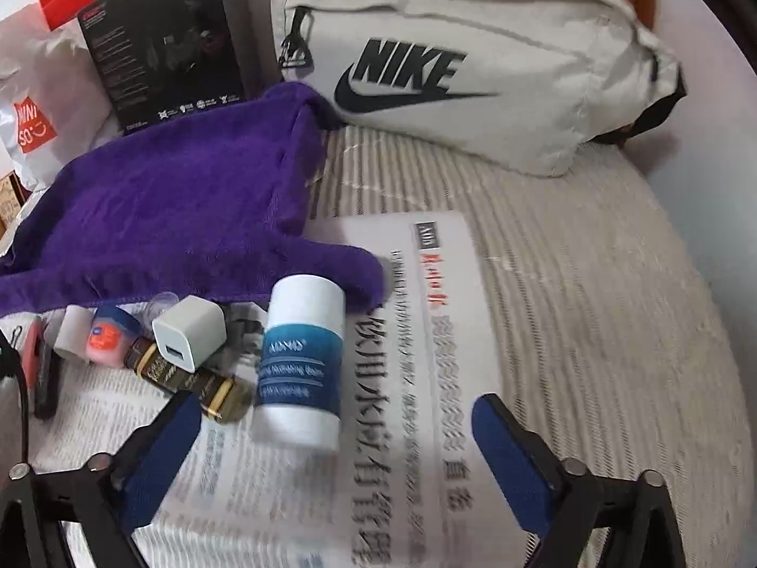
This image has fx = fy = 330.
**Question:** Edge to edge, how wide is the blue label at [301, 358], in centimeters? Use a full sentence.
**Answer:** The width of the blue label at [301, 358] is 3.2 centimeters.

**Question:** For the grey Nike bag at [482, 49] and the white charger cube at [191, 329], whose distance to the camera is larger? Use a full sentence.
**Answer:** Looking at the grey Nike bag at [482, 49] and the white charger cube at [191, 329], the one further back is the grey Nike bag.

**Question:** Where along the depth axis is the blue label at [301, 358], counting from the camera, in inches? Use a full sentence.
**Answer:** The blue label at [301, 358] has a depth from the camera of 5.0 inches.

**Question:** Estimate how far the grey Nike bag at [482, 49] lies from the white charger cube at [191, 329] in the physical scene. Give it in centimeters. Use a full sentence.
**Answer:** Between the white charger cube at [191, 329] and the grey Nike bag at [482, 49], the distance is 26.6 centimeters.

